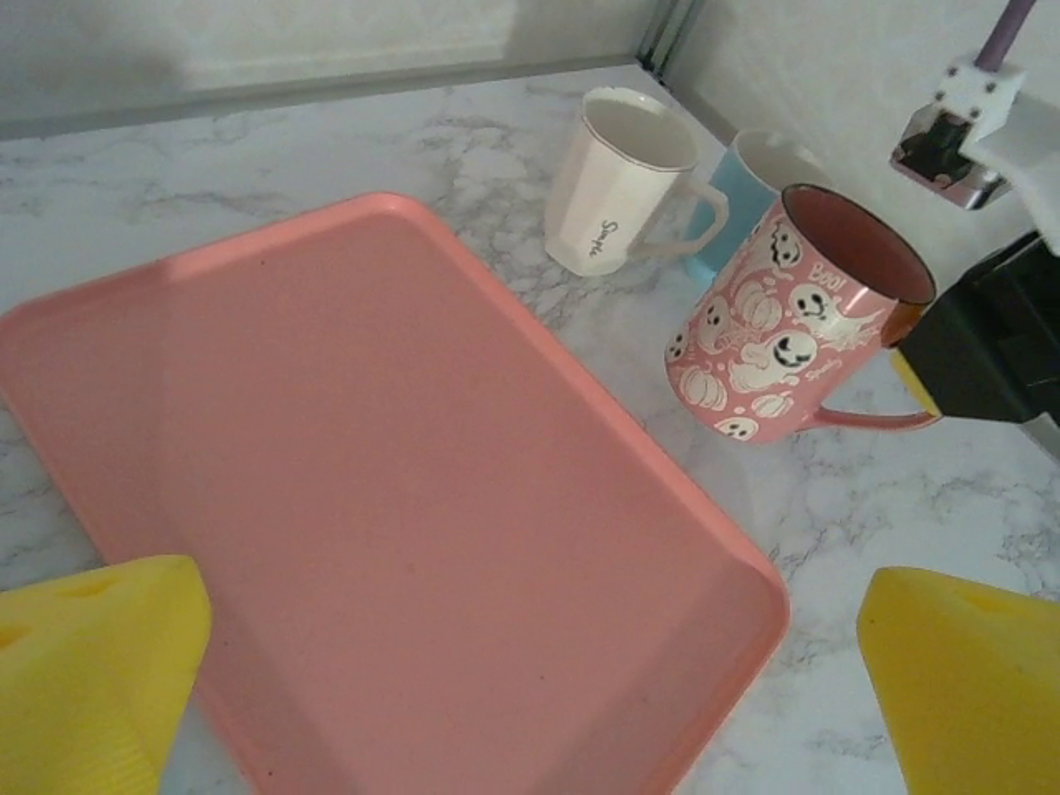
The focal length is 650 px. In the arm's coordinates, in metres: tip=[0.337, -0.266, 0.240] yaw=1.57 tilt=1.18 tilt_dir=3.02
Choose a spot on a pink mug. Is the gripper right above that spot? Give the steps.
Pink mug: pixel (777, 323)
Where the gripper would land: (373, 774)
Gap right in the image ≈ 0.146 m
Gap up in the image ≈ 0.179 m
Image right, in the arm's axes = (cos(yaw), sin(yaw)) = (cos(1.57), sin(1.57)) = (0.001, 1.000)
Image up, in the arm's axes = (-sin(yaw), cos(yaw)) = (-1.000, 0.001)
Move = gap right × image right + gap up × image up = 0.146 × (0.001, 1.000) + 0.179 × (-1.000, 0.001) = (-0.179, 0.146) m
Goal = tip + move = (0.337, -0.266) + (-0.179, 0.146) = (0.158, -0.120) m
Length of the move = √((-0.179)² + 0.146²) = 0.231 m
Lined up (within 0.02 m)? 0.231 ≥ 0.02, so no
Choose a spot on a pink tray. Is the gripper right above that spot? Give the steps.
Pink tray: pixel (381, 481)
Where the gripper would land: (373, 774)
Gap right in the image ≈ -0.017 m
Gap up in the image ≈ 0.135 m
Image right, in the arm's axes = (cos(yaw), sin(yaw)) = (cos(1.57), sin(1.57)) = (0.001, 1.000)
Image up, in the arm's axes = (-sin(yaw), cos(yaw)) = (-1.000, 0.001)
Move = gap right × image right + gap up × image up = -0.017 × (0.001, 1.000) + 0.135 × (-1.000, 0.001) = (-0.135, -0.017) m
Goal = tip + move = (0.337, -0.266) + (-0.135, -0.017) = (0.202, -0.283) m
Length of the move = √((-0.135)² + (-0.017)²) = 0.136 m
Lined up (within 0.02 m)? 0.136 ≥ 0.02, so no
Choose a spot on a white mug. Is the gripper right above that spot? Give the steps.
White mug: pixel (616, 201)
Where the gripper would land: (373, 774)
Gap right in the image ≈ 0.094 m
Gap up in the image ≈ 0.313 m
Image right, in the arm's axes = (cos(yaw), sin(yaw)) = (cos(1.57), sin(1.57)) = (0.001, 1.000)
Image up, in the arm's axes = (-sin(yaw), cos(yaw)) = (-1.000, 0.001)
Move = gap right × image right + gap up × image up = 0.094 × (0.001, 1.000) + 0.313 × (-1.000, 0.001) = (-0.313, 0.094) m
Goal = tip + move = (0.337, -0.266) + (-0.313, 0.094) = (0.024, -0.172) m
Length of the move = √((-0.313)² + 0.094²) = 0.327 m
Lined up (within 0.02 m)? 0.327 ≥ 0.02, so no
